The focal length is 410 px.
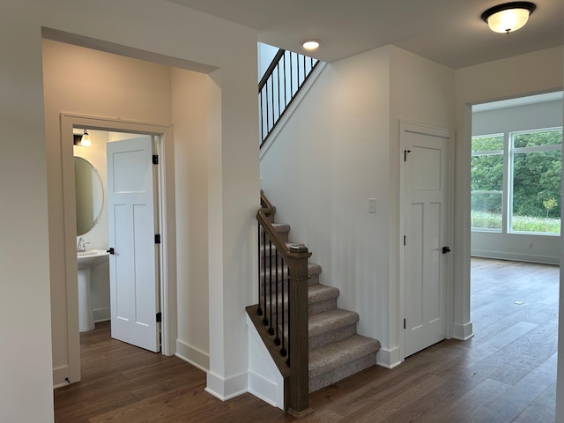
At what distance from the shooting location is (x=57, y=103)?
3240 mm

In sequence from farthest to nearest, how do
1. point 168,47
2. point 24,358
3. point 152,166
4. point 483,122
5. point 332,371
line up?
point 483,122 > point 152,166 > point 332,371 > point 168,47 > point 24,358

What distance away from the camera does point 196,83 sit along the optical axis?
3.55m

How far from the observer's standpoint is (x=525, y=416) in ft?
8.96

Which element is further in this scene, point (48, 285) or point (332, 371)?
point (332, 371)

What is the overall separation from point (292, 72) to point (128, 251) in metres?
2.70

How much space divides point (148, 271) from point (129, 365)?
2.77 feet

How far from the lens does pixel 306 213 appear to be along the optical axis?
420cm

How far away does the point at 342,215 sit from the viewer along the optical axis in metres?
3.85

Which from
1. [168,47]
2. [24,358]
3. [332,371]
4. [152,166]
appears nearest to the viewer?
[24,358]

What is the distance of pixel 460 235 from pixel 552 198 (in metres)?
5.56

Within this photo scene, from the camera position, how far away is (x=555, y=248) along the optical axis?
27.0 feet

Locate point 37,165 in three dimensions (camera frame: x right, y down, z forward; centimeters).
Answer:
(-129, -24, 218)

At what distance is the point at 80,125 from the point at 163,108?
750 millimetres

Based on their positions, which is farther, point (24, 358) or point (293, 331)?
point (293, 331)

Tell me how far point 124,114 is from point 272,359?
2405 mm

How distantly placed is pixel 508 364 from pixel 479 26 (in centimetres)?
278

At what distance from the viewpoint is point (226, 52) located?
292 cm

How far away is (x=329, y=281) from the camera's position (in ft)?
13.1

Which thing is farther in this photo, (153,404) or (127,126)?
(127,126)

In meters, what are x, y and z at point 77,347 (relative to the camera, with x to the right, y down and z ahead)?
(-1.67, 1.11, 3.35)

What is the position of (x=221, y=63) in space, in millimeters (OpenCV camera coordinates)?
(-425, -1039, 2900)

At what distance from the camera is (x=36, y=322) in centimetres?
220
